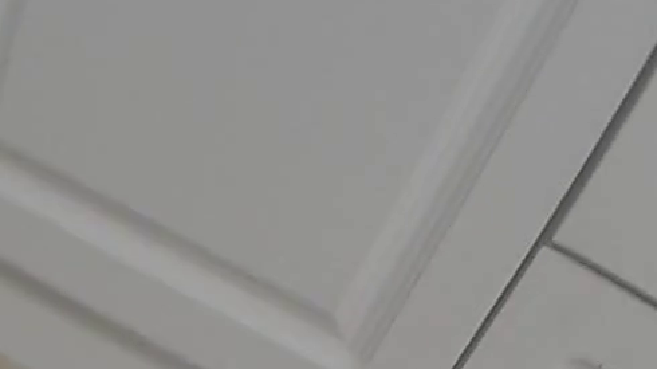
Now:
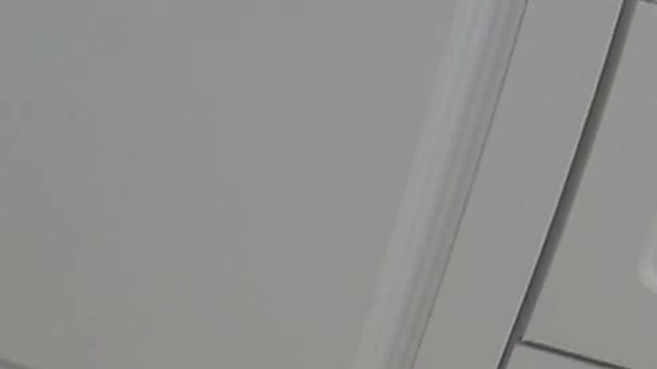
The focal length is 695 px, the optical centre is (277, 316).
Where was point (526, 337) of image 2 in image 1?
[555, 239]
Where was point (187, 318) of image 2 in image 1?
[227, 151]
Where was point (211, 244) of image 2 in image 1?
[268, 81]
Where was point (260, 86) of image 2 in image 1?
out of view
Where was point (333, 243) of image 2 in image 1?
[388, 104]
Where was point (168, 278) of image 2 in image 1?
[218, 107]
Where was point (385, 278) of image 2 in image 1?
[431, 150]
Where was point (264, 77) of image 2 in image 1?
out of view
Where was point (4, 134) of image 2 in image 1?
out of view
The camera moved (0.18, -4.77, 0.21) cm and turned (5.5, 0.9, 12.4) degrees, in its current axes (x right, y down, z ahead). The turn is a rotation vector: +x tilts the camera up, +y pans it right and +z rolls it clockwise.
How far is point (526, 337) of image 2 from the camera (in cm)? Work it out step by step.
Same point in image 1: (555, 239)
Lens distortion: too large to triangulate
Depth: about 36.0 cm
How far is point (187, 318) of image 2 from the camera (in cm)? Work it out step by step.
Same point in image 1: (227, 151)
Lens distortion: small
Without the rotation = (227, 151) rotated by (-5.5, -0.9, -12.4) degrees = (190, 235)
Disparity in y = 235 - 318 = -83 px
Pixels from centre = 235 - 316 = -81 px
Depth = (focal length * move down - pixels from centre * move ahead) / disparity = (695 * (-4.77) - (-81) * 0.21) / (-83) = (-3315.15 - (-17.01)) / (-83) = -3298.14 / (-83) = 39.7 cm
